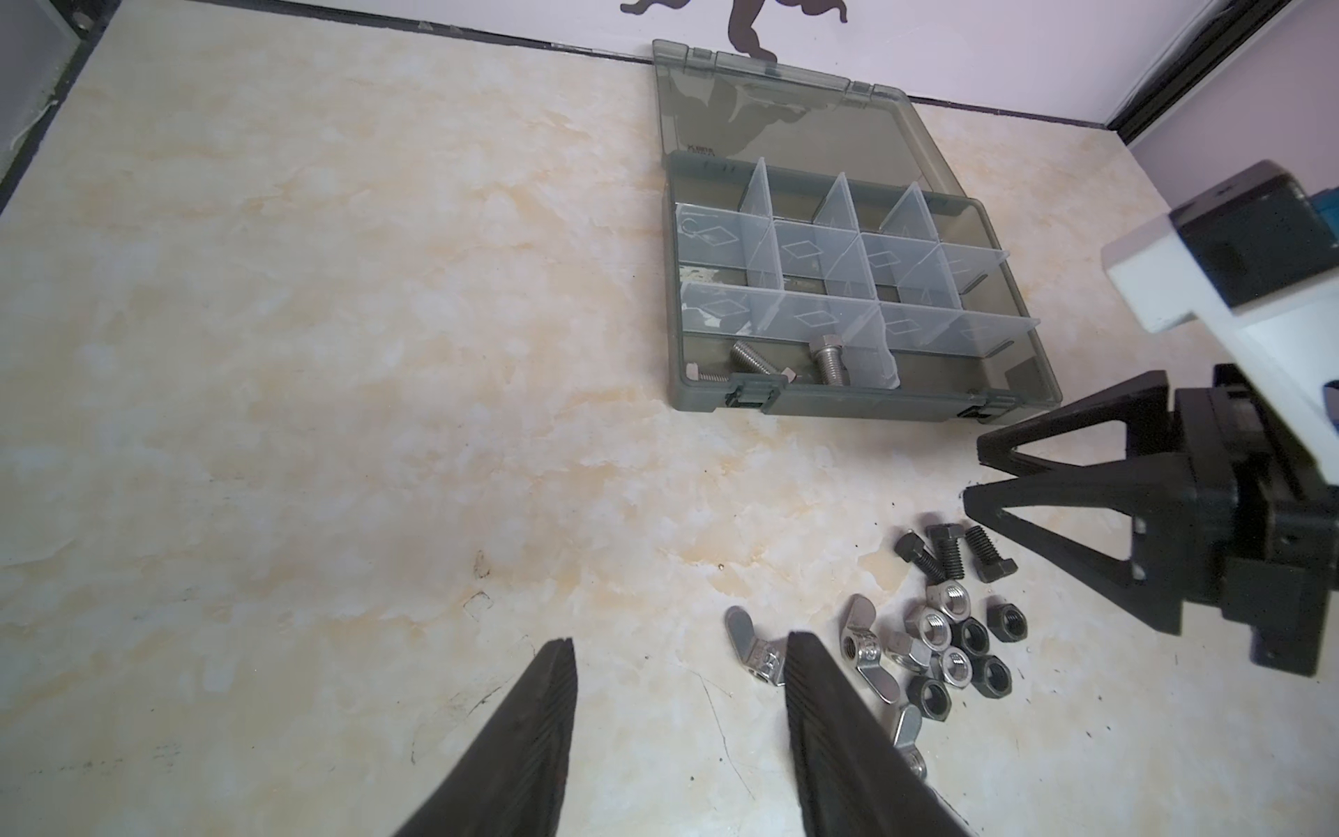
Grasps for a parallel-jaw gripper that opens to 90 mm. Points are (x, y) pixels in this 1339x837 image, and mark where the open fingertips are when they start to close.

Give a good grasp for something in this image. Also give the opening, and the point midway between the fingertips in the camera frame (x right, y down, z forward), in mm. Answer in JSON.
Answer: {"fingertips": [[705, 673], [795, 631]], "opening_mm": 61, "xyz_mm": [45, 139, 276]}

